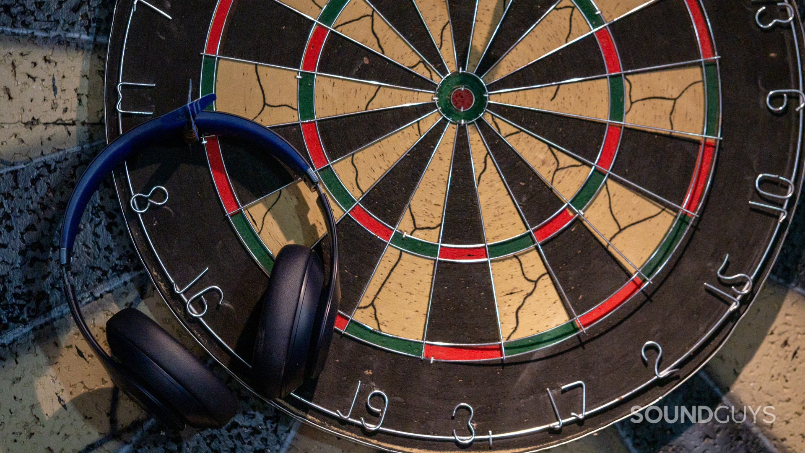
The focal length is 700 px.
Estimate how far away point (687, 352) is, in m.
0.441
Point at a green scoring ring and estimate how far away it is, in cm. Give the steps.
Position in the image: (458, 84)
Edges: (447, 74), (475, 119)
Size in the image = sqrt((475 - 447)^2 + (119 - 74)^2) = 53 px
Actual size ≈ 3.4 cm
Depth = focal length * actual size / size in the image = 700 * 3.4 / 53 = 44.9 cm
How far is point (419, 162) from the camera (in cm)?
45.2
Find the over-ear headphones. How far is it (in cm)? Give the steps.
Position in the image: (279, 305)
Edges: (190, 104), (229, 418)
Size in the image = sqrt((229 - 190)^2 + (418 - 104)^2) = 316 px
Actual size ≈ 17.8 cm
Depth = focal length * actual size / size in the image = 700 * 17.8 / 316 = 39.4 cm
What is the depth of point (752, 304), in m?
0.455
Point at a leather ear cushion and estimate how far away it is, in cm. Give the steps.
Position in the image: (286, 321)
Edges: (271, 397), (302, 246)
Size in the image = sqrt((302 - 271)^2 + (397 - 246)^2) = 154 px
Actual size ≈ 8.6 cm
Depth = focal length * actual size / size in the image = 700 * 8.6 / 154 = 39.1 cm
